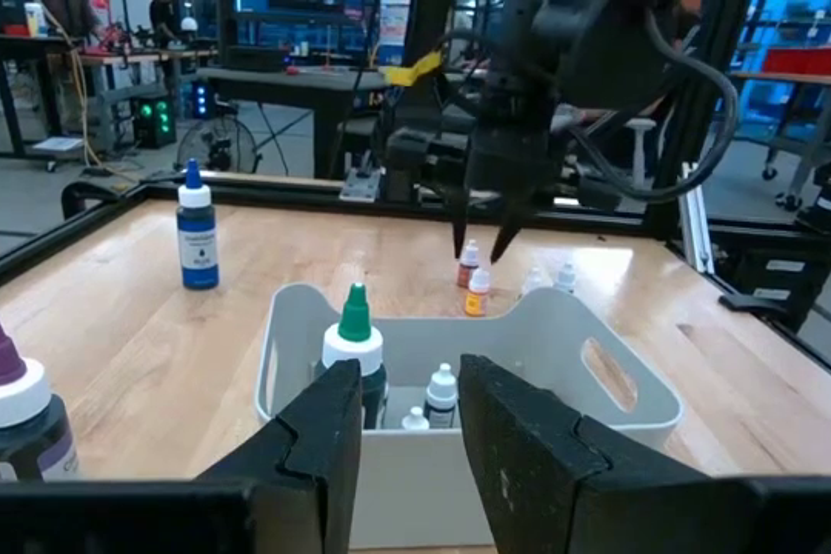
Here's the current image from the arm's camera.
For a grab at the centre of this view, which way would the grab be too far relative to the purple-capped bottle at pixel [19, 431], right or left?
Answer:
right
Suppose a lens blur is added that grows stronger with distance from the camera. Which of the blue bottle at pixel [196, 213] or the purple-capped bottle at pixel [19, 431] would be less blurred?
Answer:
the purple-capped bottle
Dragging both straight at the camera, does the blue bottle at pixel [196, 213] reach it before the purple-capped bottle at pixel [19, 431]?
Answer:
no
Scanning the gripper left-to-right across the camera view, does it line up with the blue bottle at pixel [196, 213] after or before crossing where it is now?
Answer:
before
